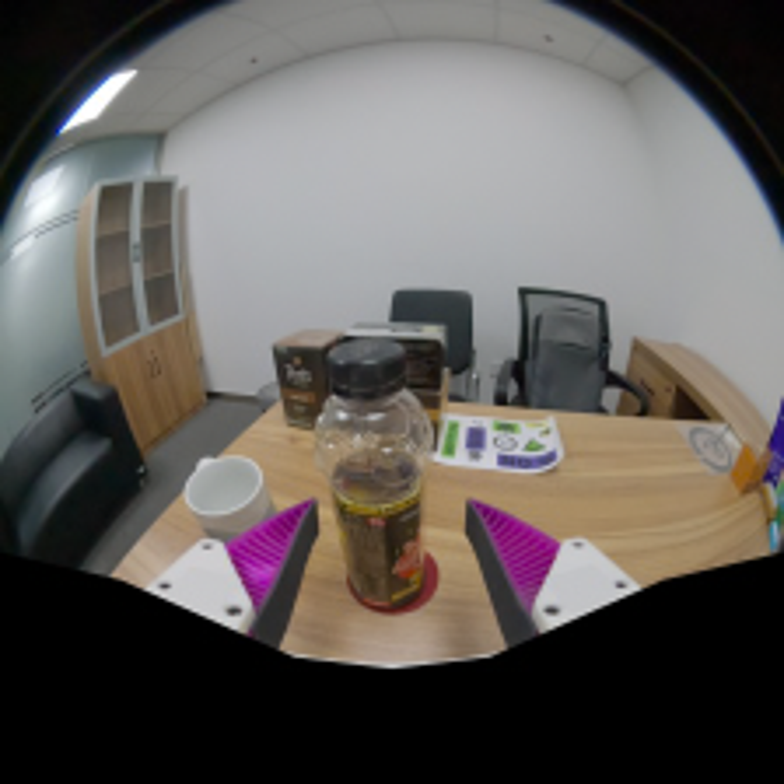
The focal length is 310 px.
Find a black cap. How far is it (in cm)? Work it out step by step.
Location: (369, 369)
Opposite edges: (330, 369), (404, 369)
Span in pixels = 404 − 330 = 74 px
Real span ≈ 3.4 cm
Distance from the camera = focal length × real span ÷ span in pixels = 310 × 3.4 ÷ 74 = 14.2 cm
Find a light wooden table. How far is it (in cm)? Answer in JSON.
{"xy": [596, 474], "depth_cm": 36.8}
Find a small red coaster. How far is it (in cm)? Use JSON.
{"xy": [425, 589], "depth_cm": 24.6}
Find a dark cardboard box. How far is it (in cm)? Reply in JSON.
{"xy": [302, 383], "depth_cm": 46.9}
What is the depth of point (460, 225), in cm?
135.8
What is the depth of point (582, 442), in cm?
43.9
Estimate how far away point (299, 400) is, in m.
0.49
